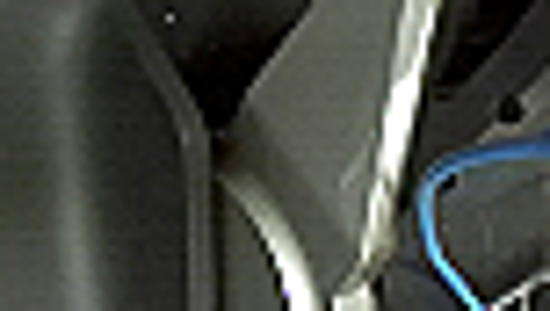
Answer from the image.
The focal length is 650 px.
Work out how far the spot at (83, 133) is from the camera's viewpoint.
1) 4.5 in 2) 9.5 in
2)
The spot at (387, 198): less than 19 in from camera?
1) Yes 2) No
1)
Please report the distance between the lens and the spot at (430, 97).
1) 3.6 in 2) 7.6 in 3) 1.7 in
2)
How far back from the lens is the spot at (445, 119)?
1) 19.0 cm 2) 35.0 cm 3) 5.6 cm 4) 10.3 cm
1)
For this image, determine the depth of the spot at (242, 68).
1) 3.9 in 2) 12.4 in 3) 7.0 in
2)
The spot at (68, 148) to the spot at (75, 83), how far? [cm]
2.4 cm.
